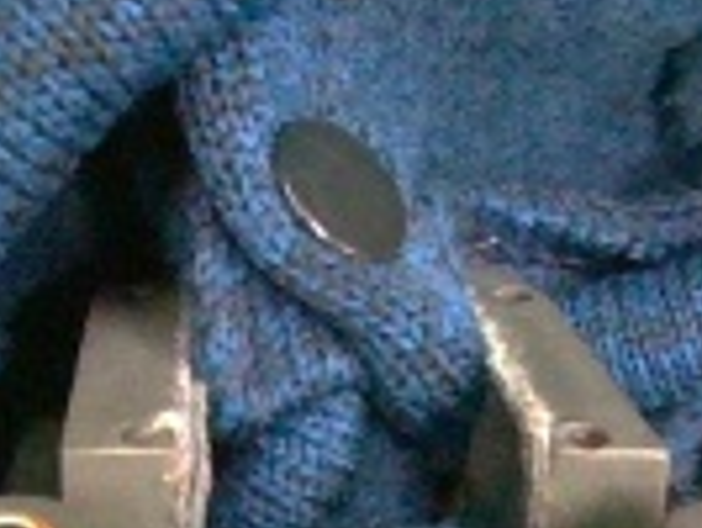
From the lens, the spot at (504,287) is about 10 cm away.
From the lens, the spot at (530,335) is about 9 cm away.
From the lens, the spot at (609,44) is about 11 cm away.
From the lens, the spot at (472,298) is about 10 cm away.
